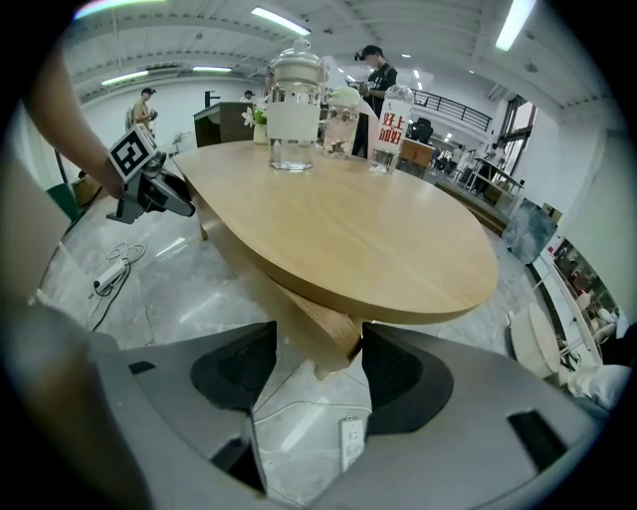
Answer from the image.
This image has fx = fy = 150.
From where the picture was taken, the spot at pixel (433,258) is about 0.098 m away.
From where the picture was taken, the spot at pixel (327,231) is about 0.103 m away.
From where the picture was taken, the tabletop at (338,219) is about 0.118 m away.
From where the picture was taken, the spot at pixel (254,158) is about 0.270 m away.
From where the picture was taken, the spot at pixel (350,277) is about 0.078 m away.
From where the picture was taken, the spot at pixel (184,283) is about 0.510 m away.
